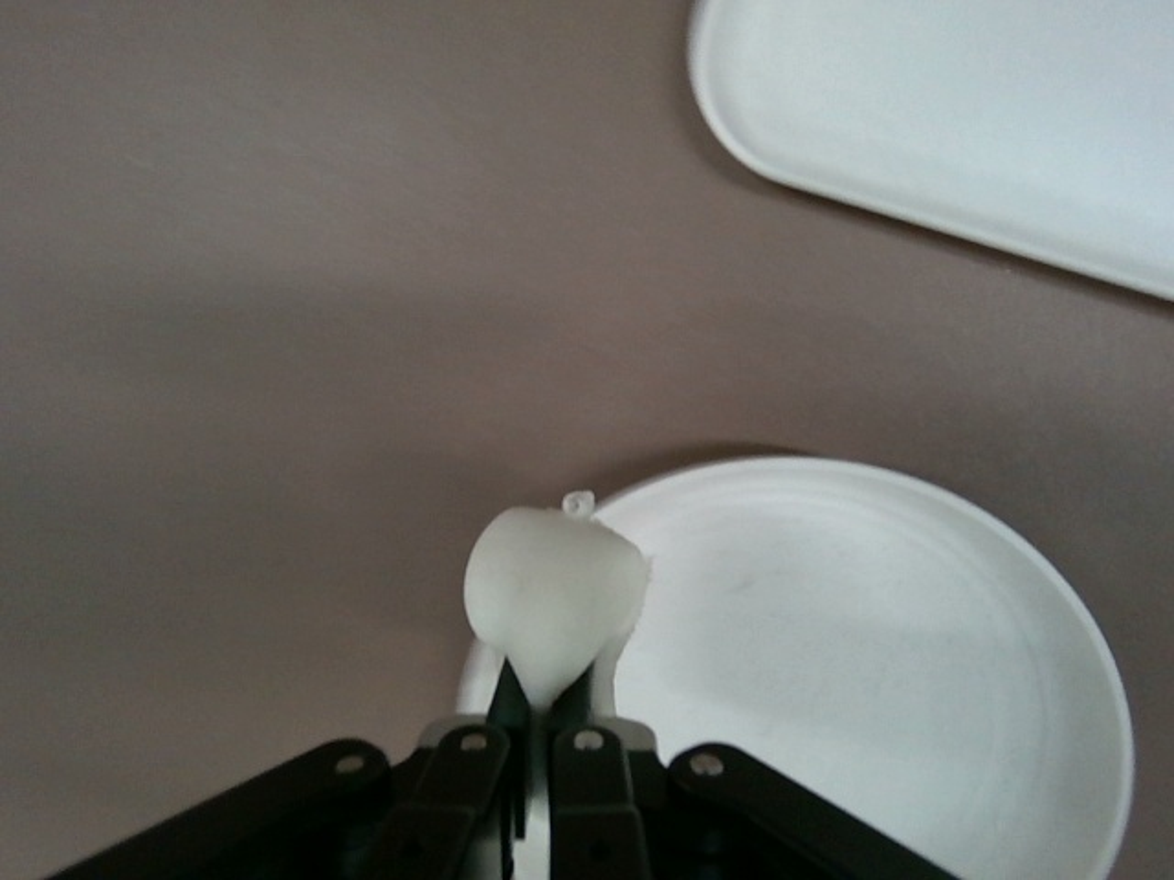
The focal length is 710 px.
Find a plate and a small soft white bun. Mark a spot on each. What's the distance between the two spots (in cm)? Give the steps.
Plate: at (850, 624), depth ≈ 22.8 cm
Small soft white bun: at (556, 585), depth ≈ 15.1 cm
Gap across the image ≈ 9.5 cm
Depth gap = 22.8 - 15.1 = 7.7 cm
Total distance = √(gap across the image² + depth gap²) = √(9.5² + 7.7²) = 12.2 cm
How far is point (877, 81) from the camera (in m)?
0.193
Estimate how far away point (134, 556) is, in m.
0.263
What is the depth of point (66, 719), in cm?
28.4
